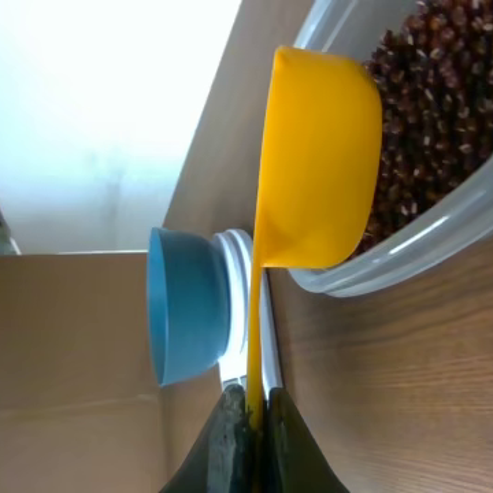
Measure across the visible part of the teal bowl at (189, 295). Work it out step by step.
Actual size ≈ 14.2 cm
Edges: (184, 233), (192, 376)
Size in pixels = √((192 - 184)² + (376 - 233)²) = 143 px
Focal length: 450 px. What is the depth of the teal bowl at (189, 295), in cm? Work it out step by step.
Depth = focal length × actual size / size in pixels = 450 × 14.2 / 143 = 44.7 cm
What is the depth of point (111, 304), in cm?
124.0
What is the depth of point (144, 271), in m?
1.30
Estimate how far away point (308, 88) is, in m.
0.12
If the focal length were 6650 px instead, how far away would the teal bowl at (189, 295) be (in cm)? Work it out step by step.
Depth = focal length × actual size / size in pixels = 6650 × 14.2 / 143 = 660.3 cm
